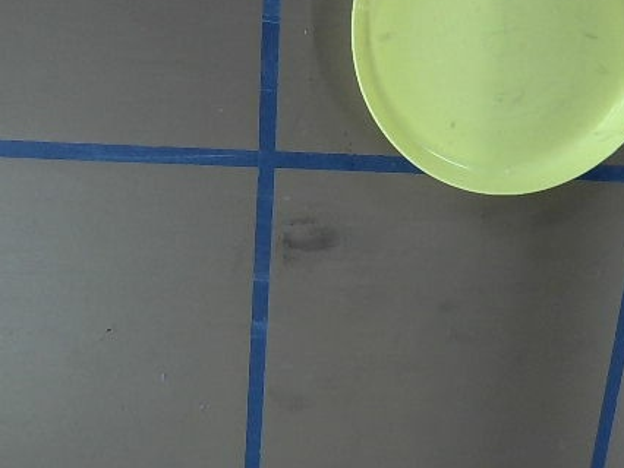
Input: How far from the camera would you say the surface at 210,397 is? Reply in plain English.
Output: Roughly 43 centimetres from the viewpoint.
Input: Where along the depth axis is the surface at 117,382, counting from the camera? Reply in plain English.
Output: Depth: 43 centimetres.
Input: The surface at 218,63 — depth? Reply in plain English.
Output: I'd say 39 centimetres.
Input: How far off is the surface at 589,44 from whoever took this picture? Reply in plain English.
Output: Looks like 40 centimetres.
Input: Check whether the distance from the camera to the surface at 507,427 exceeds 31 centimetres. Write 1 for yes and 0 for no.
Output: 1
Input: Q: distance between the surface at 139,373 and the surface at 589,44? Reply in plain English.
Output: About 34 centimetres apart.
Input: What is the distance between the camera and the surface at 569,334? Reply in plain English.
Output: It's 45 centimetres away.
